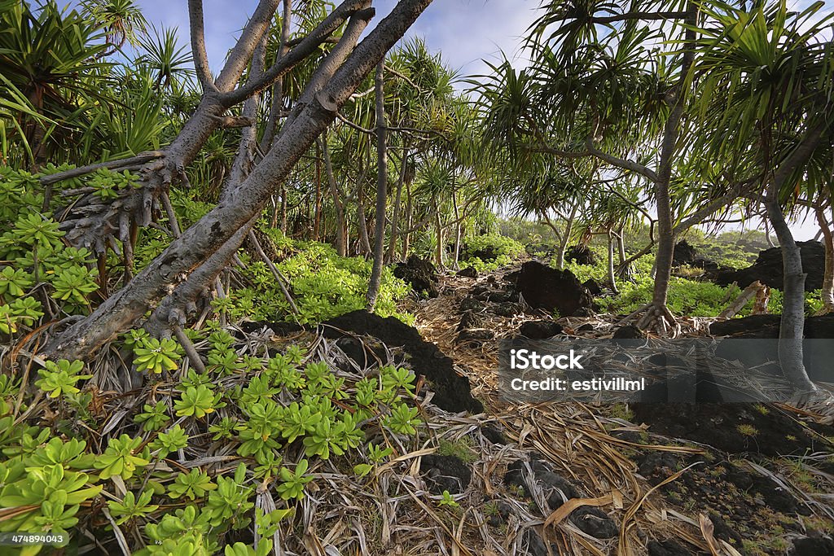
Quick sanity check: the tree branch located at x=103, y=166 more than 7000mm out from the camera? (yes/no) no
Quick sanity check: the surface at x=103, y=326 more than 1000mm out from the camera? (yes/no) yes
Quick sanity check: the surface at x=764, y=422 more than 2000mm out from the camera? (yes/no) yes
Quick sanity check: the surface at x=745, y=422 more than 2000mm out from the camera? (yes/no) yes
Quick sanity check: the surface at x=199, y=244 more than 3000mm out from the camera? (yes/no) no
